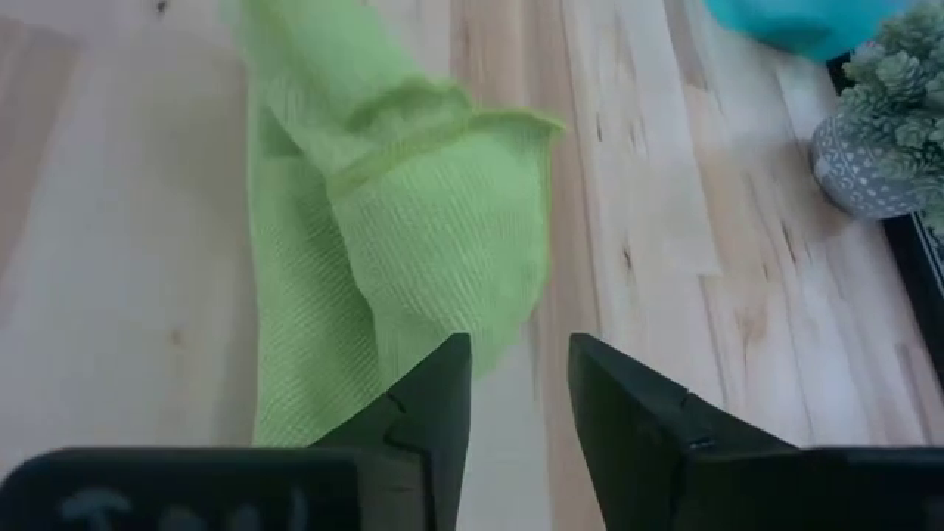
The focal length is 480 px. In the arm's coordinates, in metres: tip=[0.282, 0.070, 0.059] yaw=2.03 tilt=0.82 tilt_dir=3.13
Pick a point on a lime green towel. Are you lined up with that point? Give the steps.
Lime green towel: pixel (398, 174)
Going straight down, the gripper lands at: (480, 362)
Error right in the picture ≈ -0.028 m
Error up in the picture ≈ 0.042 m
Picture right, in the arm's axes = (cos(yaw), sin(yaw)) = (cos(2.03), sin(2.03)) = (-0.443, 0.896)
Picture up, in the arm's axes = (-sin(yaw), cos(yaw)) = (-0.896, -0.443)
Move = error right × picture right + error up × picture up = -0.028 × (-0.443, 0.896) + 0.042 × (-0.896, -0.443) = (-0.025, -0.044) m
New position = tip + move = (0.282, 0.070) + (-0.025, -0.044) = (0.257, 0.026) m
Length of the move = √((-0.025)² + (-0.044)²) = 0.051 m
Lined up (within 0.02 m)? 0.051 ≥ 0.02, so no
